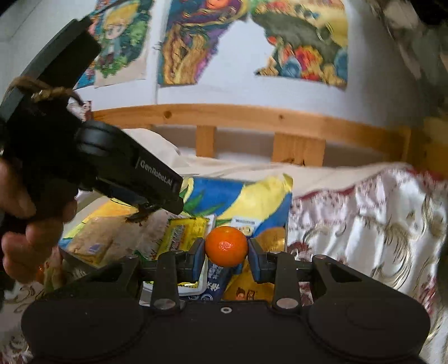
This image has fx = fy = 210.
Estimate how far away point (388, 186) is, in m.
0.254
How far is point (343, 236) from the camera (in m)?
0.236
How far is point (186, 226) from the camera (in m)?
0.269
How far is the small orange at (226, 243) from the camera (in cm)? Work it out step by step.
Actual size ≈ 2.7 cm
Endpoints: (226, 226), (226, 267)
Size in pixels = 267 − 226 = 41 px
Distance = focal length × actual size ÷ size in pixels = 210 × 2.7 ÷ 41 = 13.8 cm
